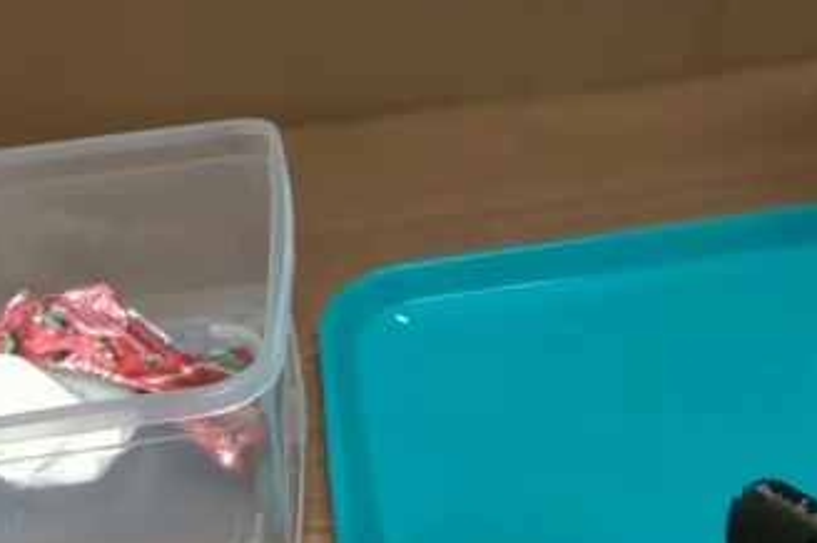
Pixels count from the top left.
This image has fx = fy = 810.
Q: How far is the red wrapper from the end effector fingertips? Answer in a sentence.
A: I estimate 0.279 m.
